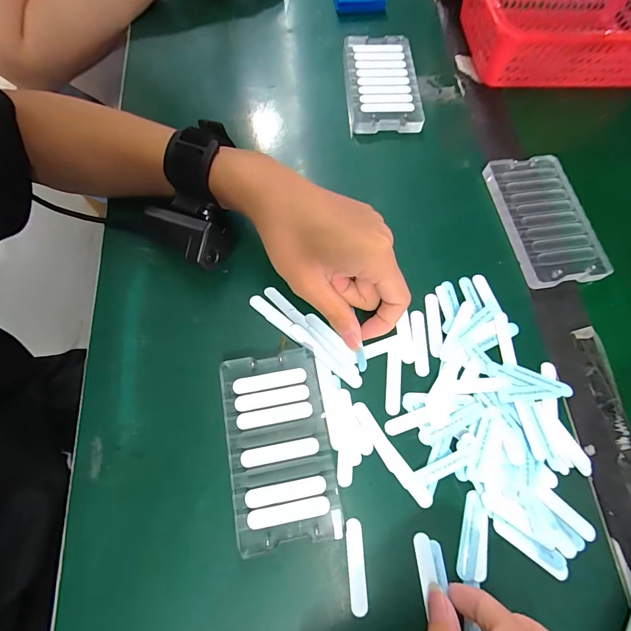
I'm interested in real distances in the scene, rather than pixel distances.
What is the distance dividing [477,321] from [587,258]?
11.1cm

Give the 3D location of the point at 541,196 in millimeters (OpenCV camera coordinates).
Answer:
(199, -104, 311)

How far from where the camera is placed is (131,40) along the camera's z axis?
1.220 ft

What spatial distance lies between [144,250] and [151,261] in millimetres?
12

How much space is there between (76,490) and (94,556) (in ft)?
0.138

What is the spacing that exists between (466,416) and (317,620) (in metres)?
0.159

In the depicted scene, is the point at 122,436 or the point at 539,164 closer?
the point at 122,436

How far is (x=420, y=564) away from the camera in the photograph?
223mm

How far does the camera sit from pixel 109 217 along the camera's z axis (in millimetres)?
303

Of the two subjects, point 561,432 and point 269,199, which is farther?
point 561,432

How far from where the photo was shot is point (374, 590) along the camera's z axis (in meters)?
0.221

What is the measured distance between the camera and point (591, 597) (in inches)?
8.59

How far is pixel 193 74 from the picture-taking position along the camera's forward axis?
16.79 inches

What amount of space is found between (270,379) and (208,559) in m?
0.118

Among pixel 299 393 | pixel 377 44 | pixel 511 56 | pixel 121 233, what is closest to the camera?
pixel 299 393

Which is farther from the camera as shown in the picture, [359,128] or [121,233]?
[359,128]

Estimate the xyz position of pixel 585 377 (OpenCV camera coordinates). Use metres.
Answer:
(0.202, 0.046, 0.266)

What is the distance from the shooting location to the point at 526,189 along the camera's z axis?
1.027 ft

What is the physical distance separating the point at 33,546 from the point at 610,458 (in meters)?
0.444

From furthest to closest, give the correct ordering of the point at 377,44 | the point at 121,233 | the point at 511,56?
the point at 377,44 > the point at 511,56 > the point at 121,233

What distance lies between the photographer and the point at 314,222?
0.733ft

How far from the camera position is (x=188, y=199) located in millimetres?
254

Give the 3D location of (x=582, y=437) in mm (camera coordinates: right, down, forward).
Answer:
(190, 87, 251)
